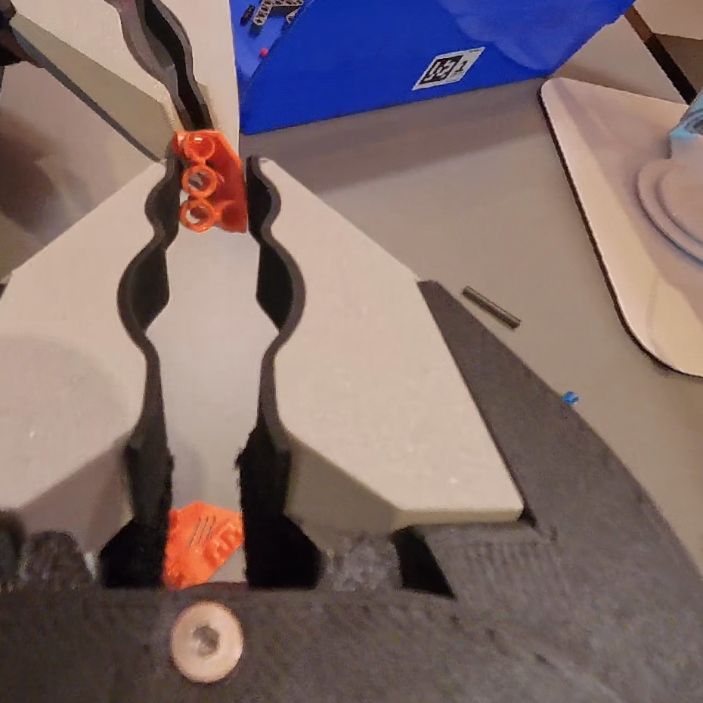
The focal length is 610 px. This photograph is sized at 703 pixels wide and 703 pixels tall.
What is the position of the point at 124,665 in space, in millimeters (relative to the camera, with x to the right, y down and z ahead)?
(-19, 24, 51)

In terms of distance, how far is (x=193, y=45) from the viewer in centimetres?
13.7

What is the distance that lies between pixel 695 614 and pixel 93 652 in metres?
0.05

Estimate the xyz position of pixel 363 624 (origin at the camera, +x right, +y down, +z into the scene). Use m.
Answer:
(0.000, 0.021, 0.058)

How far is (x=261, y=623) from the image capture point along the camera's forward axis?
0.185 feet

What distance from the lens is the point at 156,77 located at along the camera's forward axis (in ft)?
0.44

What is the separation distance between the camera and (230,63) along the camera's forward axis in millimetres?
143

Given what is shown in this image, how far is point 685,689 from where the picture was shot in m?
0.07

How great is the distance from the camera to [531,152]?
0.41 meters

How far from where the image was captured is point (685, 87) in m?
0.53

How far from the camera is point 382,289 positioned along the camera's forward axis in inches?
3.80

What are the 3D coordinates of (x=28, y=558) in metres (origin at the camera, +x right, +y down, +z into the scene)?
(-0.032, 0.019, 0.058)

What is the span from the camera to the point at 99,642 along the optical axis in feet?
0.17
